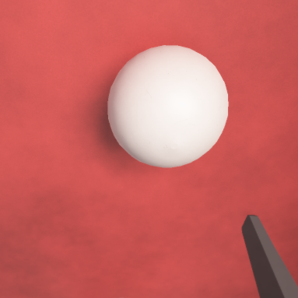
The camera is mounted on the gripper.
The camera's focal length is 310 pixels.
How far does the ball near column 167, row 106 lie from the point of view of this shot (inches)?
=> About 4.9 inches
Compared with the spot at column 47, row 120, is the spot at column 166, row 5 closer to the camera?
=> Yes
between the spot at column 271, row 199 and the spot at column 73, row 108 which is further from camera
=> The spot at column 271, row 199
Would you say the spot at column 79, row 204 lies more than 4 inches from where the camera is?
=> Yes
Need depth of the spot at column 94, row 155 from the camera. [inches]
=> About 8.1 inches
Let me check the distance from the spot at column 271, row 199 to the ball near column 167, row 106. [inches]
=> About 6.5 inches
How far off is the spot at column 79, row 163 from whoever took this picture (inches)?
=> About 8.3 inches
